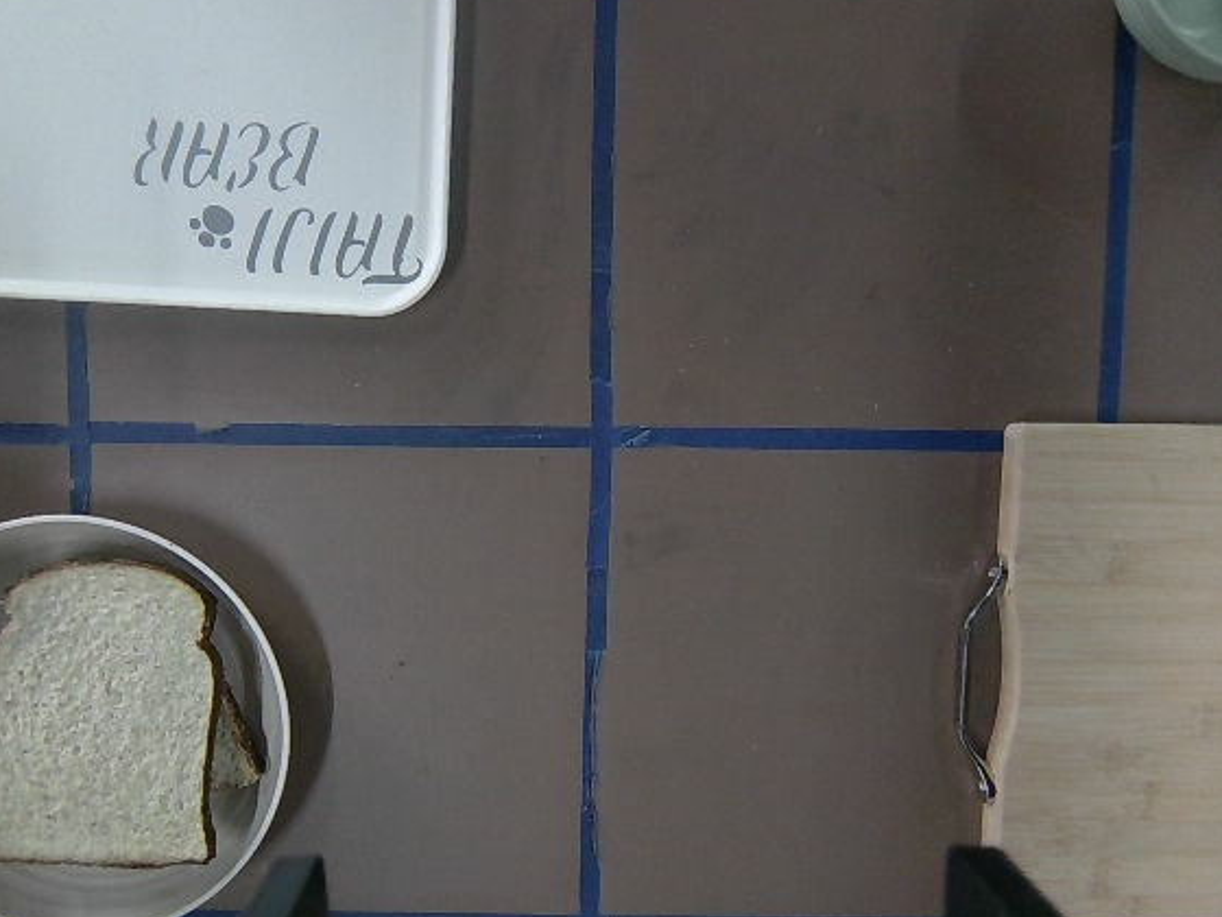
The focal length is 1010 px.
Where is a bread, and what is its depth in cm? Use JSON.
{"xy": [97, 693], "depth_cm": 44.6}
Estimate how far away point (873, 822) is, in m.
0.490
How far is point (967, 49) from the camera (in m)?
0.457
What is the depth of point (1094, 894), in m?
0.478
